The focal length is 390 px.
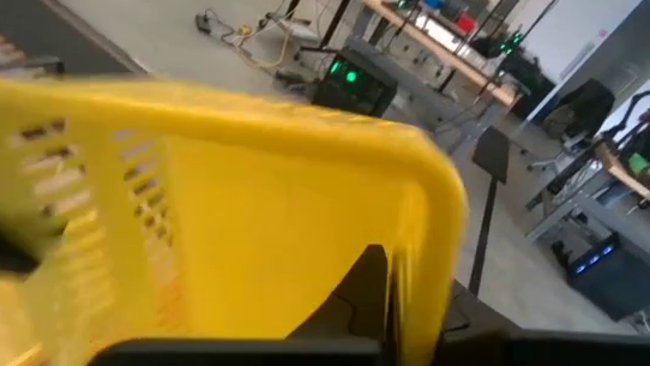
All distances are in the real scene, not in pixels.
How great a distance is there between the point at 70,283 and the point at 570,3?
4.952 m

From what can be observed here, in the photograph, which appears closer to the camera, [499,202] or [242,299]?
[242,299]

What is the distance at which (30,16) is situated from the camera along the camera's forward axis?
233.4cm

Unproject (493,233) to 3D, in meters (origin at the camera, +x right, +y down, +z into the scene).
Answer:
(1.283, 0.384, 2.883)

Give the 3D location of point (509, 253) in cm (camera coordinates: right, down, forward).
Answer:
(136.3, 52.4, 279.1)

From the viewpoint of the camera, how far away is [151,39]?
2750 mm

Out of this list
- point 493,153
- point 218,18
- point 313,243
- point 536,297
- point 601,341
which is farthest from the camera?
point 493,153

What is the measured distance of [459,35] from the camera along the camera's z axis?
2793 mm

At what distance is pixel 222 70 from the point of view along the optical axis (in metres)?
2.874

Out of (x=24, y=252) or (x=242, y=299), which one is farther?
(x=242, y=299)

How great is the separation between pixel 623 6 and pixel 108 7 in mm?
4609

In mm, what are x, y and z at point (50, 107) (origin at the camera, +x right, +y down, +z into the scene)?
(-51, -14, 75)

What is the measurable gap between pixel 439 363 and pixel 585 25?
5006 millimetres

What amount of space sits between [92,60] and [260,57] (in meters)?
1.333

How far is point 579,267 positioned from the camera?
9.559ft

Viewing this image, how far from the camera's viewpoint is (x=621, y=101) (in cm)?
389.7

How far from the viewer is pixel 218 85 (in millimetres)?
2680

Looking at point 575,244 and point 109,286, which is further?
point 575,244

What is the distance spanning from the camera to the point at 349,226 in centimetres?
15.5

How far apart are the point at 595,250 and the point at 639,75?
7.137 feet

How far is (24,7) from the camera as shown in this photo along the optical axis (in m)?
2.362

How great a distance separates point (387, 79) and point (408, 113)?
0.866 meters

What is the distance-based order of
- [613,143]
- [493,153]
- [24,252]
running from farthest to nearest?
[493,153], [613,143], [24,252]
